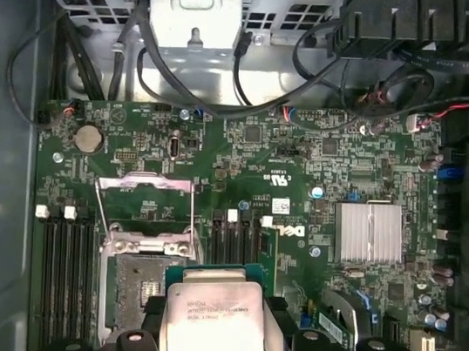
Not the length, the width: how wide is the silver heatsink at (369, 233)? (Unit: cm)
4.6 cm
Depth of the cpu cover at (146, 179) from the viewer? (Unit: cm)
25.6 cm
